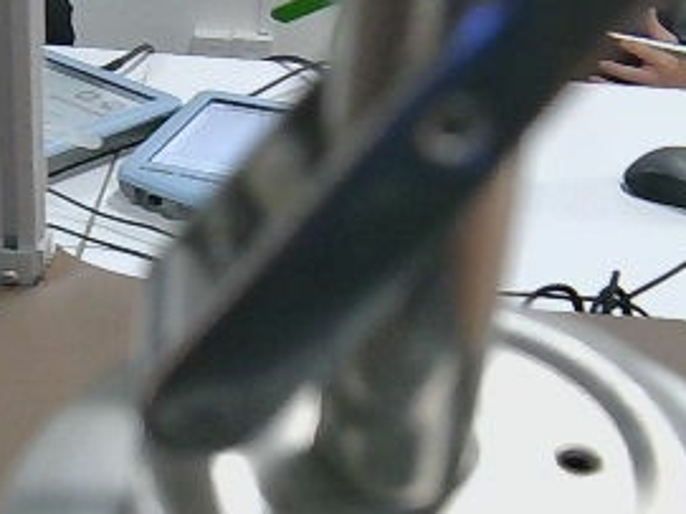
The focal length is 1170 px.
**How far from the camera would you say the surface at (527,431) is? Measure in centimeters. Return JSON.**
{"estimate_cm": 15}

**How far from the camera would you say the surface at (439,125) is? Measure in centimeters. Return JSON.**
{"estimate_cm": 11}

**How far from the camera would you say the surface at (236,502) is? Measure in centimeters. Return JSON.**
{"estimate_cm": 14}

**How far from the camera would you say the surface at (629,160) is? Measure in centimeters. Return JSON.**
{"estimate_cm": 114}

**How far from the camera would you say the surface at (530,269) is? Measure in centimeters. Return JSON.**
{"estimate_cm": 94}

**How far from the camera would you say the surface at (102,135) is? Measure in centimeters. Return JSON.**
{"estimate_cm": 103}

